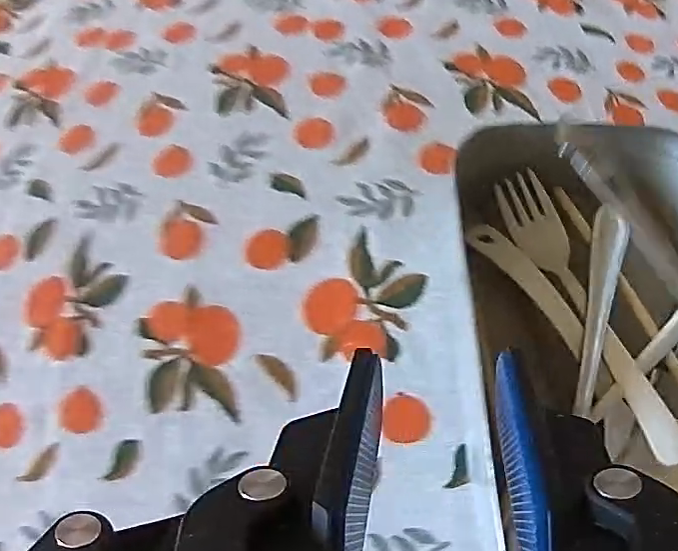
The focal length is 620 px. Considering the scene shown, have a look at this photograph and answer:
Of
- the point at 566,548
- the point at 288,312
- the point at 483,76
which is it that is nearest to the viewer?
the point at 566,548

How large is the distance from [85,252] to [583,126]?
0.247 meters

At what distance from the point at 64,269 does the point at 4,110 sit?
0.464 feet

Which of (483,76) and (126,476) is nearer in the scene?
(126,476)

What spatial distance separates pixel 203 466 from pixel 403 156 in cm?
18.1

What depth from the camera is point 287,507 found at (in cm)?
8.4

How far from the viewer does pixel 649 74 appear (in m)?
0.340

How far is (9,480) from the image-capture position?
237 millimetres

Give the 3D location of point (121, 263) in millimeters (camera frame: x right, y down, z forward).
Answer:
(-107, -4, 289)

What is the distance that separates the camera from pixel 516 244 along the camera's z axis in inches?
10.78

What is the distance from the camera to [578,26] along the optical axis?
36.4cm

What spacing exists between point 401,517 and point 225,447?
7.6 centimetres

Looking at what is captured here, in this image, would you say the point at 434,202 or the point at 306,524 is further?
the point at 434,202

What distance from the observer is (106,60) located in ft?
1.191

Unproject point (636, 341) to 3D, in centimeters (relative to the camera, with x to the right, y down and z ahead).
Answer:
(13.2, 3.2, 25.3)

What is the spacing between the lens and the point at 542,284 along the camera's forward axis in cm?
24.6

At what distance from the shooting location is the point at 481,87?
336 millimetres

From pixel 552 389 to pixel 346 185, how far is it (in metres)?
0.140

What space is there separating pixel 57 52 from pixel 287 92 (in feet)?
0.577

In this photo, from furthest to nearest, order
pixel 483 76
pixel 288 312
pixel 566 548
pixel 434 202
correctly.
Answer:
pixel 483 76, pixel 434 202, pixel 288 312, pixel 566 548

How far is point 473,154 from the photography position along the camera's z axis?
0.255 meters

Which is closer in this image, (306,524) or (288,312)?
(306,524)

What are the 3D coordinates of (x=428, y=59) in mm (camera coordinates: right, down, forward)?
(52, -129, 349)
